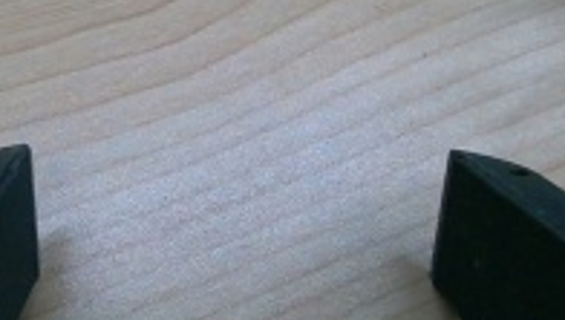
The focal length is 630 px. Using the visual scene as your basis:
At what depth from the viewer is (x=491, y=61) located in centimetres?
14.1

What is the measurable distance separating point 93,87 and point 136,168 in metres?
0.020

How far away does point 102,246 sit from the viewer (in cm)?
10.8

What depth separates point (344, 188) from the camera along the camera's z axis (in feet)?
0.398

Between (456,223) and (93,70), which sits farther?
(93,70)

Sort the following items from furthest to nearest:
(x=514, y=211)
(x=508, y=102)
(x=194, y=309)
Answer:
1. (x=508, y=102)
2. (x=194, y=309)
3. (x=514, y=211)

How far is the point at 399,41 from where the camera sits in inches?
5.52

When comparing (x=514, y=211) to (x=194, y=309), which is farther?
(x=194, y=309)

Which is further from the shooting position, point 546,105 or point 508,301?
point 546,105

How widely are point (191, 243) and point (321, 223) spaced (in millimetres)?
24

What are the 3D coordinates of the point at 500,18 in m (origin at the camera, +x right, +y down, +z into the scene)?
(0.047, -0.031, 0.148)

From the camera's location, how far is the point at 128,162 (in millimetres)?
116

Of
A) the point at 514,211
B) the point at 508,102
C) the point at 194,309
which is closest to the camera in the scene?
the point at 514,211

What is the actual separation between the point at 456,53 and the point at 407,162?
30 millimetres

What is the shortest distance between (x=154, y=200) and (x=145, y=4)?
4.7 centimetres

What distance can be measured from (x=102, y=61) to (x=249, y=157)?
3.7 centimetres

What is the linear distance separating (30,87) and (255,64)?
1.83 inches

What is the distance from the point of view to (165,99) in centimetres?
12.4

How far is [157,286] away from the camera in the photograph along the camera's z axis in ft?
0.349

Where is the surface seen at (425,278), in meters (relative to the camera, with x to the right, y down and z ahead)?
(0.024, 0.021, 0.116)

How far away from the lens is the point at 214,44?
13.2 cm

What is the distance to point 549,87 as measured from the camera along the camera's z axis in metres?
0.141

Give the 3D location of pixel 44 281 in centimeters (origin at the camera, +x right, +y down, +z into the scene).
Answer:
(-4.1, 2.1, 10.3)
